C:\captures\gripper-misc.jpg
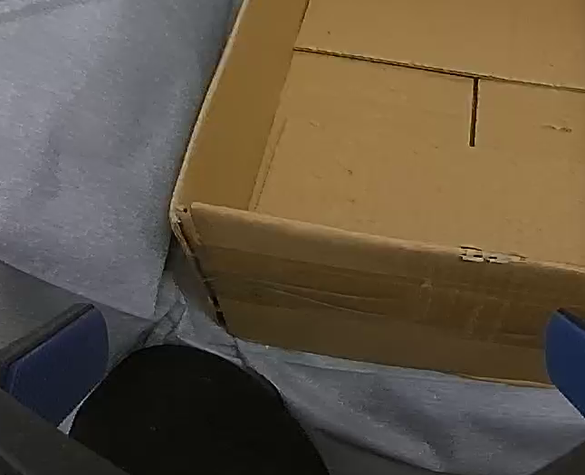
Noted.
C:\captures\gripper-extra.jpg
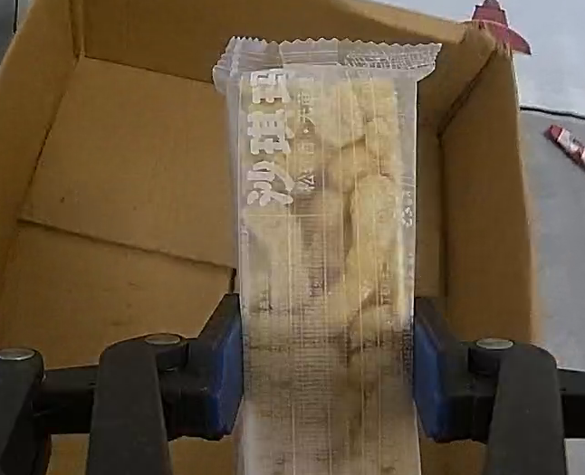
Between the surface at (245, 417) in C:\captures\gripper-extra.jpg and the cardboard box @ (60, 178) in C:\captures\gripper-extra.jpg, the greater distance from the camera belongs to the cardboard box @ (60, 178) in C:\captures\gripper-extra.jpg.
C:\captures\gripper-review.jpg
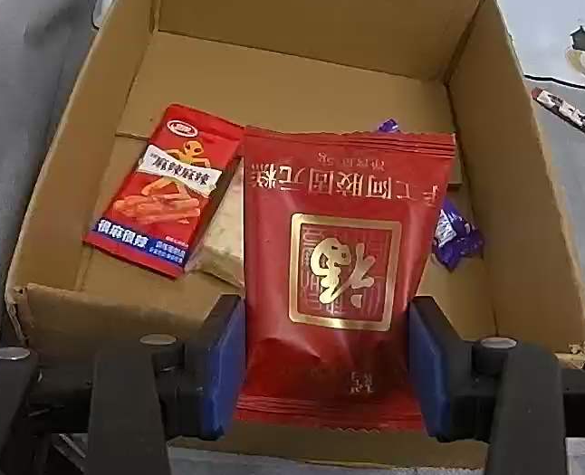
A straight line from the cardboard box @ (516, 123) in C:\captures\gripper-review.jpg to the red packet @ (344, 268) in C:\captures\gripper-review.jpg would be 13 inches long.
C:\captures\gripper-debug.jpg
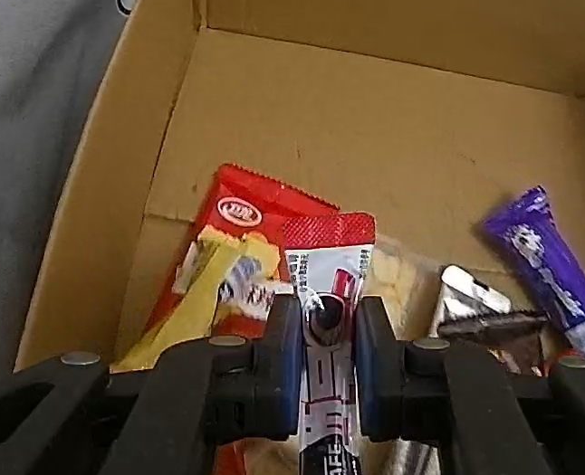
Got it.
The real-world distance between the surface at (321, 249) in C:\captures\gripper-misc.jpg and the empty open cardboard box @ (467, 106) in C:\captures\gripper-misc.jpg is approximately 8 inches.
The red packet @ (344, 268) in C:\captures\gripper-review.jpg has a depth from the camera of 6 inches.
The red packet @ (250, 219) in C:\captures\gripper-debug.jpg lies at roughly 13 inches from the camera.
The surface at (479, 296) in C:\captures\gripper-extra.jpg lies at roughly 15 inches from the camera.
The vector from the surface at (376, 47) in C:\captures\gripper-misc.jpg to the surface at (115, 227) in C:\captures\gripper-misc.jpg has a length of 10 inches.
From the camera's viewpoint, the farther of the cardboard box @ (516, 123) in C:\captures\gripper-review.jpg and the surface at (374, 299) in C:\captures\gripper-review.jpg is the cardboard box @ (516, 123) in C:\captures\gripper-review.jpg.
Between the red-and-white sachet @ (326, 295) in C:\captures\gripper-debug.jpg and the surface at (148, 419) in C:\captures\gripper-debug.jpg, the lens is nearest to the surface at (148, 419) in C:\captures\gripper-debug.jpg.
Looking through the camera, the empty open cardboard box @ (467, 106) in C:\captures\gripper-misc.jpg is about 18 inches away.
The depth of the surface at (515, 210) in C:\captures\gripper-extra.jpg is 14 inches.
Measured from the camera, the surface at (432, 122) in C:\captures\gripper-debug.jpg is 15 inches away.
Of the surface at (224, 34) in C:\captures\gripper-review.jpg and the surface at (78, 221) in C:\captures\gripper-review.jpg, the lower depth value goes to the surface at (78, 221) in C:\captures\gripper-review.jpg.
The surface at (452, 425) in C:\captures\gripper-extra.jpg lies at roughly 4 inches from the camera.
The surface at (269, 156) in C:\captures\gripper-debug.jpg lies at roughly 14 inches from the camera.
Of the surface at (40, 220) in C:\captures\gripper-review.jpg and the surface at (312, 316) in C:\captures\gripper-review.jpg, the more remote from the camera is the surface at (40, 220) in C:\captures\gripper-review.jpg.
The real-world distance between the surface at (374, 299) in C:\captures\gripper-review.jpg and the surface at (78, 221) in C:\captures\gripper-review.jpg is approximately 11 inches.
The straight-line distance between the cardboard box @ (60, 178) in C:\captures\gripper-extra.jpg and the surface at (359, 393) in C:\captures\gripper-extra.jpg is 12 inches.
